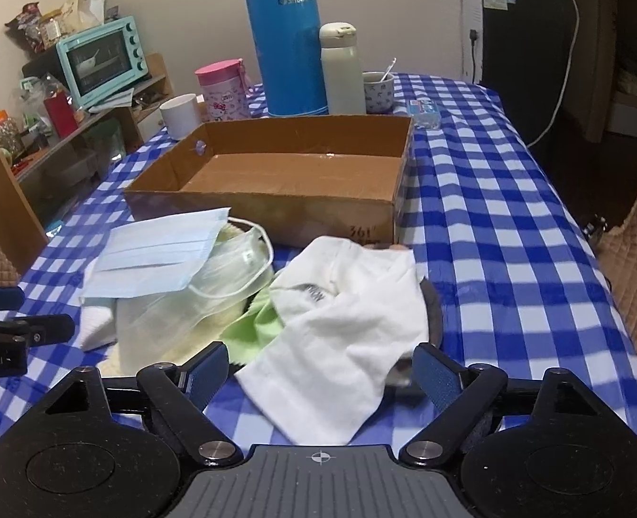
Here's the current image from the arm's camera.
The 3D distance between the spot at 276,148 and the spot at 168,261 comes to 31.2 cm.
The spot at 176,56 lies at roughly 123.8 cm from the camera.
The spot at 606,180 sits 162.6 cm from the camera.
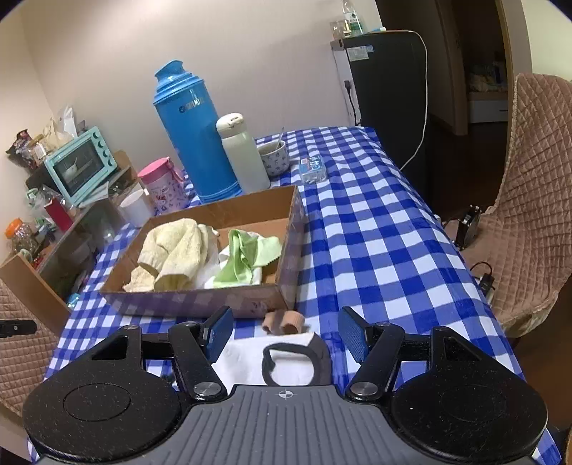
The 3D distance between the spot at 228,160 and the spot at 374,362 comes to 58.9 cm.
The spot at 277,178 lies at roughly 62.0 cm from the camera.
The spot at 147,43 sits 88.0 cm from the camera.
